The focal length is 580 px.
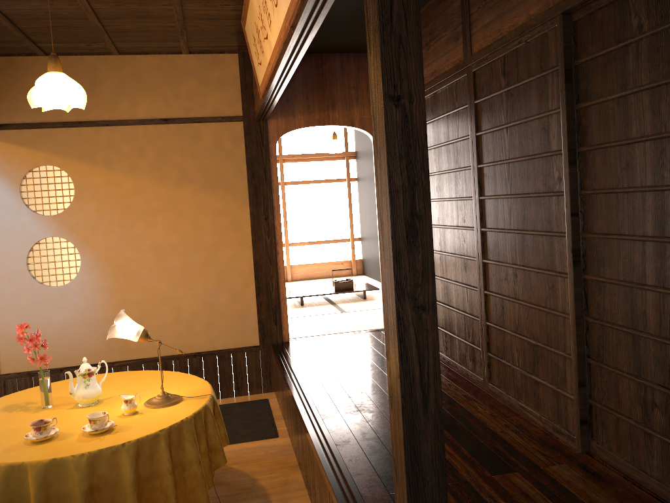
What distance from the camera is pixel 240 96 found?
5.11 m

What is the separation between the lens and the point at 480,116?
3.46 meters

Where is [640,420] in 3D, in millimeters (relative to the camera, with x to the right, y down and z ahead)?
(1247, 758, 2365)

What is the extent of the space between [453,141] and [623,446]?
209 centimetres

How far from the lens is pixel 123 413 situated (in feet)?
9.47

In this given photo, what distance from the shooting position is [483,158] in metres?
3.47

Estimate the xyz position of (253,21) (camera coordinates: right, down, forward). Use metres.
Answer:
(-0.52, -1.35, 3.67)

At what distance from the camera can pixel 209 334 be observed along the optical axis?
514 centimetres

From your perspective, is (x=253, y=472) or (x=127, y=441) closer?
(x=127, y=441)

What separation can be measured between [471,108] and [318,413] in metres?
2.05

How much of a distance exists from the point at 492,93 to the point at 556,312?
127 cm

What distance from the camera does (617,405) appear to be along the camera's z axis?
250cm

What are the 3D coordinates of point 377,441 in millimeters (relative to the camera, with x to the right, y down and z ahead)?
(219, 1056, 2970)

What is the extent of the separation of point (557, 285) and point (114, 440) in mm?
2159

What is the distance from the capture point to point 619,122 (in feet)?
7.72

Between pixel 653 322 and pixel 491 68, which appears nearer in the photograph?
pixel 653 322

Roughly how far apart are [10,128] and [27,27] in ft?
3.27

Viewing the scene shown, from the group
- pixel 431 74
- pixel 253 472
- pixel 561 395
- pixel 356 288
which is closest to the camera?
pixel 561 395

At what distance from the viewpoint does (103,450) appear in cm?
246

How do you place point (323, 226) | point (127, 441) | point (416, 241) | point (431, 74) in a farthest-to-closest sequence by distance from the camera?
point (323, 226) > point (431, 74) > point (127, 441) > point (416, 241)

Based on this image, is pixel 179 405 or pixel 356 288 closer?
pixel 179 405

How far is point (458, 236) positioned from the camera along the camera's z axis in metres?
3.91

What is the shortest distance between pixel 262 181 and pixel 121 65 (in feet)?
4.99
